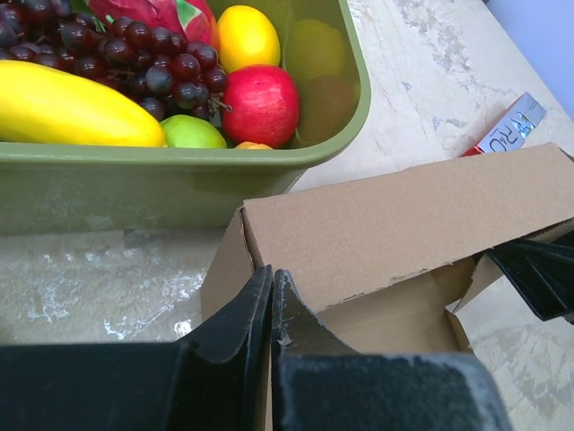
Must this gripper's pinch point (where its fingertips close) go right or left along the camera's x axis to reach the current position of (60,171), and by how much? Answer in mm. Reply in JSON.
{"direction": "left", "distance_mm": 110}

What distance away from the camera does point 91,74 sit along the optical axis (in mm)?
254

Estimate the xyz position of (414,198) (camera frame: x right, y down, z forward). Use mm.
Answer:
(68, -11, 195)

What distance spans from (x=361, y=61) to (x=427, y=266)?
15.2 cm

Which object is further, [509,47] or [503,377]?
[509,47]

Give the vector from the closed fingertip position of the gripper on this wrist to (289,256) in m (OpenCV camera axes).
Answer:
(0.007, -0.007, 0.009)

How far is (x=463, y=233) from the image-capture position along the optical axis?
19.2 centimetres

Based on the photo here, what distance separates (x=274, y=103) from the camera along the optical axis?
297 millimetres

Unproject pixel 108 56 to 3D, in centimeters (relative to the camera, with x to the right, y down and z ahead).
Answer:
(-13.2, -11.6, 24.8)

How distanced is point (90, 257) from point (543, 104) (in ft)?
2.455

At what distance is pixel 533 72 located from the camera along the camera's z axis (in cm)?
65.8

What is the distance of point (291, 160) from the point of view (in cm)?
19.6

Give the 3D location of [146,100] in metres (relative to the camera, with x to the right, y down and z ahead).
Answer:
(-0.112, -0.091, 0.266)

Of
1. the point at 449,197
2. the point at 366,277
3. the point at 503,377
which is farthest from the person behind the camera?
the point at 503,377

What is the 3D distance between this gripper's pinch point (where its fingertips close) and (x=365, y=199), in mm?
69

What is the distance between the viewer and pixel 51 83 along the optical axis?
0.204 meters

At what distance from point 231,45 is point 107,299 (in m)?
0.261

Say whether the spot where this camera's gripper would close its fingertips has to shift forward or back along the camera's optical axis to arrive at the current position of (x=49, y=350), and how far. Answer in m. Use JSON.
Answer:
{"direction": "back", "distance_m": 0.115}

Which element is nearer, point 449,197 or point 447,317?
point 449,197

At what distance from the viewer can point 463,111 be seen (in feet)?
1.768

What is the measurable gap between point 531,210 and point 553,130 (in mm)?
512

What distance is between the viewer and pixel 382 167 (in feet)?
1.449

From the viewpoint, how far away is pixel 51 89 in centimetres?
20.2

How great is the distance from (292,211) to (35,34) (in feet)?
0.868

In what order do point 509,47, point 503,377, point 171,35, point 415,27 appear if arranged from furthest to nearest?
point 509,47 > point 415,27 > point 503,377 > point 171,35

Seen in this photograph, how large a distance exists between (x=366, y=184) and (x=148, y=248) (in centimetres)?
21.5
